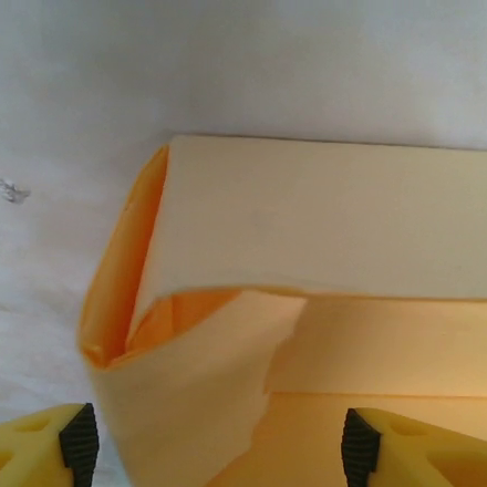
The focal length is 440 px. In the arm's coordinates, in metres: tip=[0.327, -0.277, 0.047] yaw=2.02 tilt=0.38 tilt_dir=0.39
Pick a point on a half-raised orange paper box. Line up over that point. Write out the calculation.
Half-raised orange paper box: pixel (417, 237)
Going straight down, the gripper lands at: (224, 303)
Error right in the image ~ 0.031 m
Error up in the image ~ 0.045 m
Image right, in the arm's axes = (cos(yaw), sin(yaw)) = (cos(2.02), sin(2.02)) = (-0.434, 0.901)
Image up, in the arm's axes = (-sin(yaw), cos(yaw)) = (-0.901, -0.434)
Move = error right * image right + error up * image up = 0.031 * (-0.434, 0.901) + 0.045 * (-0.901, -0.434) = (-0.054, 0.008) m
Goal = tip + move = (0.327, -0.277) + (-0.054, 0.008) = (0.273, -0.269) m
Length of the move = sqrt((-0.054)**2 + 0.008**2) = 0.055 m
Lined up before moving (within 0.02 m)? 0.055 >= 0.02, so no
